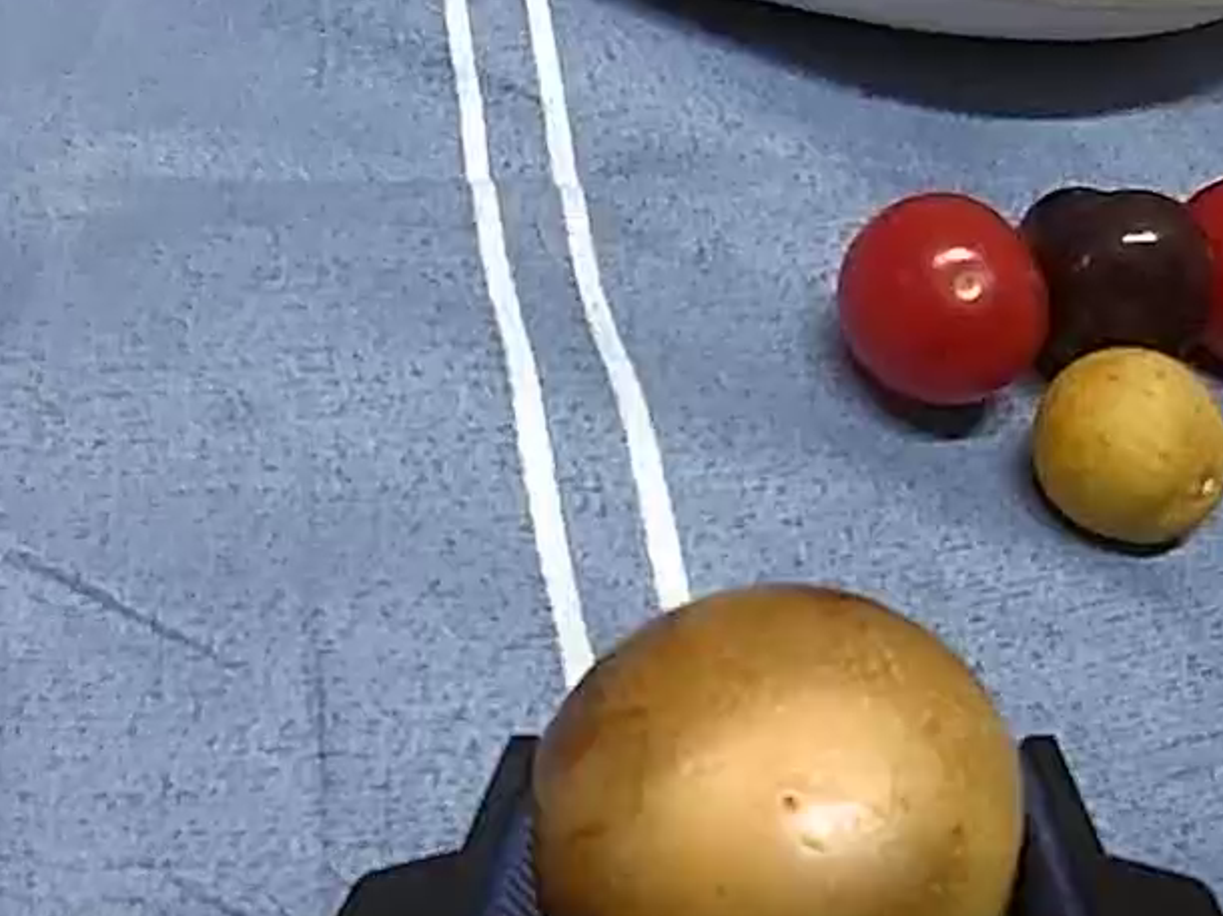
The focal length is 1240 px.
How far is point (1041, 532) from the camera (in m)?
0.159
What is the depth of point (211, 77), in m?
0.181
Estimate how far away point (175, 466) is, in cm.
14.0
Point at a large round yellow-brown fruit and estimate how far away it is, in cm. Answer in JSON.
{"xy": [778, 824], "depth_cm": 9.5}
